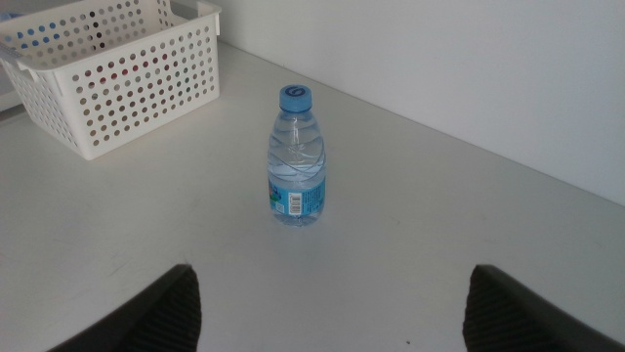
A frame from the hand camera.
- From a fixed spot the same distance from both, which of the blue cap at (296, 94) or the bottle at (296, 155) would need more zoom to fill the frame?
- the blue cap
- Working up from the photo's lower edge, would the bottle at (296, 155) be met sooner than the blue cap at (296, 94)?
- yes
